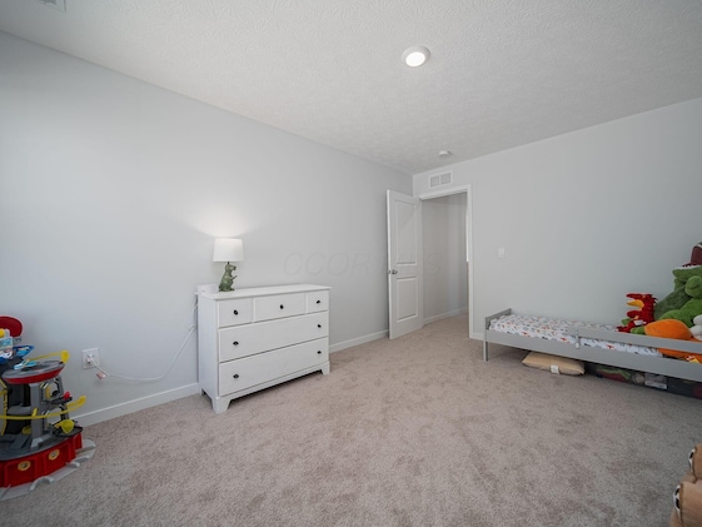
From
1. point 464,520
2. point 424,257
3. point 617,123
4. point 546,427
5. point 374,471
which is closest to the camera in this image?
point 464,520

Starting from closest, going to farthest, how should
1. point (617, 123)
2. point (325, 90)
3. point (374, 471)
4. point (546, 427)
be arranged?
point (374, 471)
point (546, 427)
point (325, 90)
point (617, 123)

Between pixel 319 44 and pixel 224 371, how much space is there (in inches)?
91.1

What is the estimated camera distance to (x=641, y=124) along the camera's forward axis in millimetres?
2513

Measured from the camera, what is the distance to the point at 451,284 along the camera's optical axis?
5387 millimetres

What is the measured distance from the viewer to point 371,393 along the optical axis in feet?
7.46

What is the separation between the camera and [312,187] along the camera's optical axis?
3.22 meters

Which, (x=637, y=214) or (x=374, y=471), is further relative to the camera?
(x=637, y=214)

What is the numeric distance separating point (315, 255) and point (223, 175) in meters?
1.24

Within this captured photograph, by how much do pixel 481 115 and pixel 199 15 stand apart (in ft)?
7.56

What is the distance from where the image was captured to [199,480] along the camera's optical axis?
1.44 meters

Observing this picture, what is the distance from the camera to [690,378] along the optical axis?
1870 millimetres

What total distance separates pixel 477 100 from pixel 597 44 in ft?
2.62

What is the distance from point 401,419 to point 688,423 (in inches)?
72.2

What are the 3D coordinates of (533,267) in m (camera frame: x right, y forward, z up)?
(2.19, 3.24, -0.05)

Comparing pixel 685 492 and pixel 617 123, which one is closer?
pixel 685 492

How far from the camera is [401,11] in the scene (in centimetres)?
150

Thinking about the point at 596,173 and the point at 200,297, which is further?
the point at 596,173

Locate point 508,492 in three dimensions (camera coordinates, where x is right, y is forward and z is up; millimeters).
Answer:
(735, 1267, -1062)

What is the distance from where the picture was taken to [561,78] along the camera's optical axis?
203 cm

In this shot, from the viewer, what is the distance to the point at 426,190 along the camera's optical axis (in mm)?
4292

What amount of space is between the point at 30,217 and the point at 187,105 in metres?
1.32

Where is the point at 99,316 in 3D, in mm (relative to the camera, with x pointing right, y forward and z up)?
(-1737, 2015, -366)
